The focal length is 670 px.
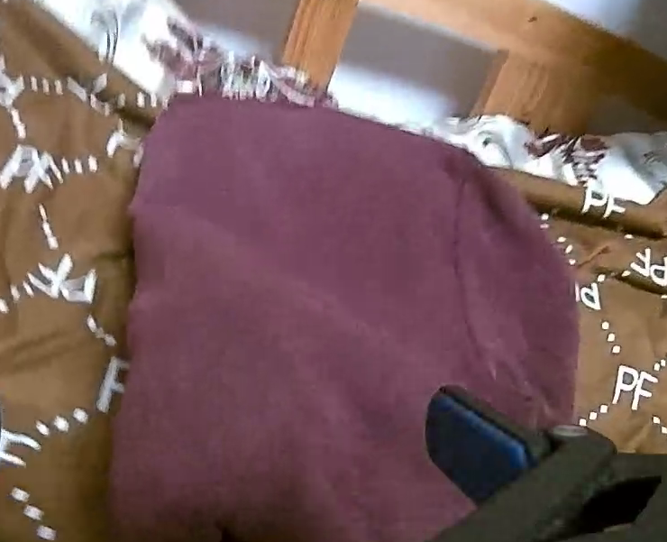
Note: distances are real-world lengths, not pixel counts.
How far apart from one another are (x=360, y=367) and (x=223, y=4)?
1.192 feet

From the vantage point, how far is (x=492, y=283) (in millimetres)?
322

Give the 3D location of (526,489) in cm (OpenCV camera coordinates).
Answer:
(2.7, 2.9, 8.4)

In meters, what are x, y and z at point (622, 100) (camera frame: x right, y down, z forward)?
(0.282, -0.155, 0.587)

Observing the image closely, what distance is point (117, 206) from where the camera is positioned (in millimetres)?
334

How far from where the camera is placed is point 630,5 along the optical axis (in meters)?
0.601

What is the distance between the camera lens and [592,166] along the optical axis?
0.521 m

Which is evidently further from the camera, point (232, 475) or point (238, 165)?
point (238, 165)

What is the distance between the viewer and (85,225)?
0.320m

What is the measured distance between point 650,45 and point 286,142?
0.490m

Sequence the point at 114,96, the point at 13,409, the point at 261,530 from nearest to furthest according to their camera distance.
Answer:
the point at 261,530
the point at 13,409
the point at 114,96

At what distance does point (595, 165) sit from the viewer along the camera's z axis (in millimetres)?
520

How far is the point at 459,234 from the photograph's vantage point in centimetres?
32.9

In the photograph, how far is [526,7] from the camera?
20.58 inches

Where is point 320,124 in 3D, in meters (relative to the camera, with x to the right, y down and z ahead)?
(-0.006, -0.076, 0.347)

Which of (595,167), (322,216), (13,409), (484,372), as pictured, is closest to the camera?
(13,409)

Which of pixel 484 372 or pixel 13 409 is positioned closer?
pixel 13 409

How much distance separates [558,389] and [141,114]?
0.281 metres

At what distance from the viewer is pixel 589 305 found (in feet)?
1.301

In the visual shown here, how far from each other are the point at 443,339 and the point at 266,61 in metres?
0.319

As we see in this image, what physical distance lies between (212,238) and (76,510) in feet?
0.450

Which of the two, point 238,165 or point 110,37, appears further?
point 110,37

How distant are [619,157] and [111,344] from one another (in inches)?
17.13
